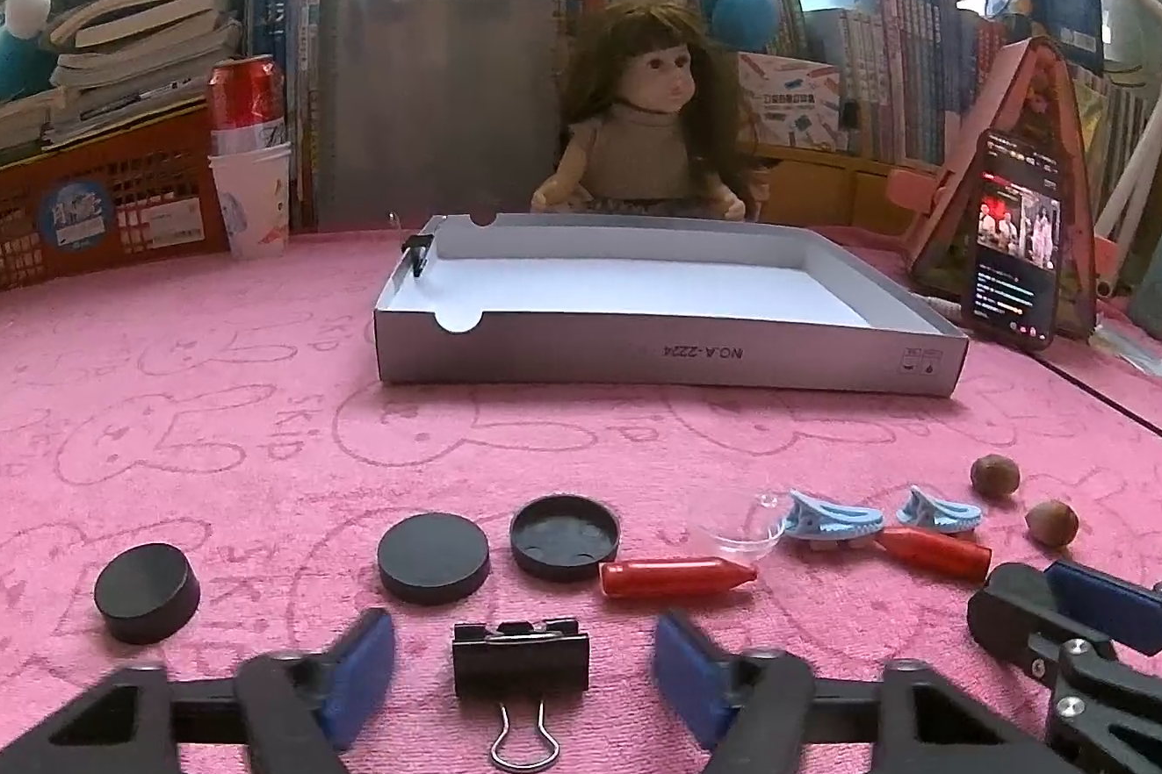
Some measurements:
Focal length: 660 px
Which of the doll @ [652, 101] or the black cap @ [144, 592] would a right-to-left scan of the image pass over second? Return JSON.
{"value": "the black cap"}

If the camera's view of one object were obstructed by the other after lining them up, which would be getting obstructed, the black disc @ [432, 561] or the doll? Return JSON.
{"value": "the doll"}

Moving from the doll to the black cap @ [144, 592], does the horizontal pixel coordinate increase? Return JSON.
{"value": "no"}

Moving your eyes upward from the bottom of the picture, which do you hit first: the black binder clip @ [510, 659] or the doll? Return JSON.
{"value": "the black binder clip"}

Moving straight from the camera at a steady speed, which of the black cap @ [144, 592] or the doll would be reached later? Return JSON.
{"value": "the doll"}

